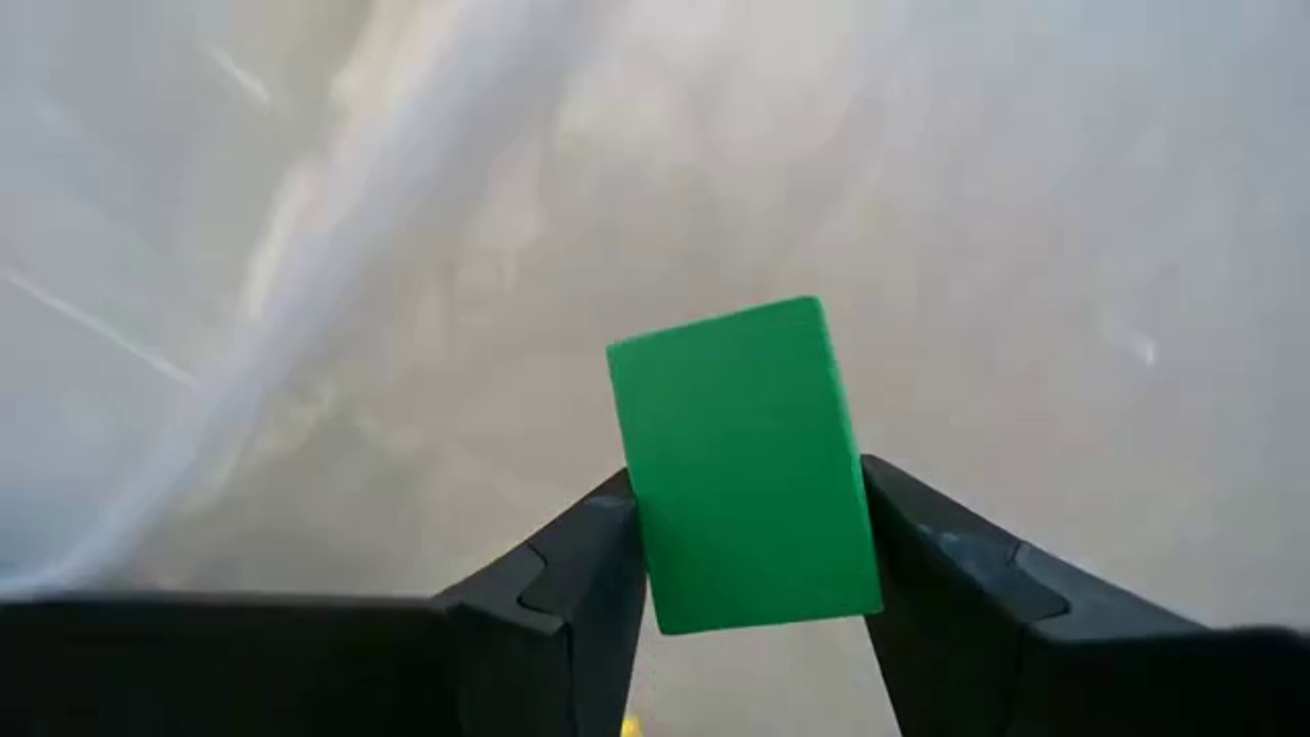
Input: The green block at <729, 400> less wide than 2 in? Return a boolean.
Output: True
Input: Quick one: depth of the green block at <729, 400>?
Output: Approx. 85 mm
